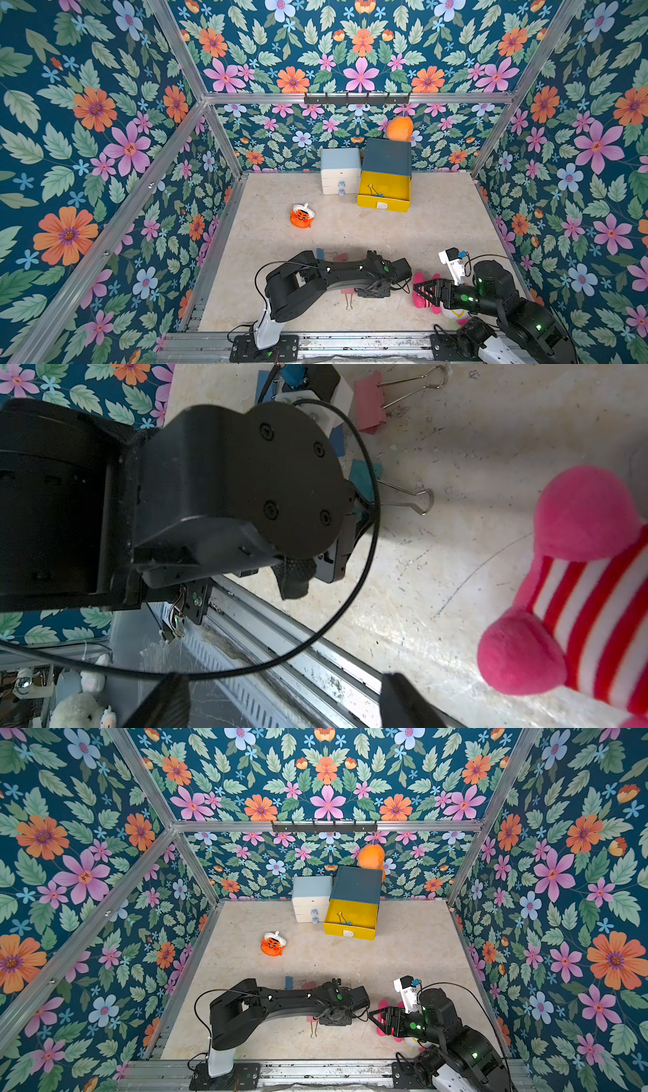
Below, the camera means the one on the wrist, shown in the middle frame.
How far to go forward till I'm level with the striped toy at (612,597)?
0.045 meters.
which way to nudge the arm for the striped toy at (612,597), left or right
Right.
